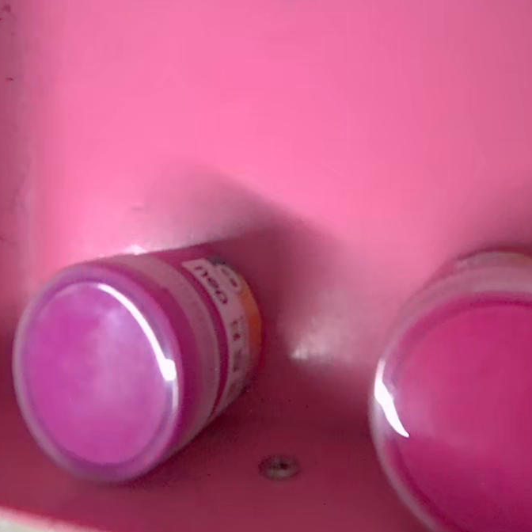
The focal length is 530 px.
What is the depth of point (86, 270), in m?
0.078
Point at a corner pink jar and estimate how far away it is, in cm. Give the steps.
Pixel: (136, 350)
Edge pixels: (60, 272), (201, 429)
Span in pixels = √((201 − 60)² + (429 − 272)²) = 211 px
Physical span ≈ 3.0 cm
Depth = focal length × physical span / span in pixels = 530 × 3.0 / 211 = 7.5 cm
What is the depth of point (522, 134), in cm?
8.6
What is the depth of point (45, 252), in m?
0.114
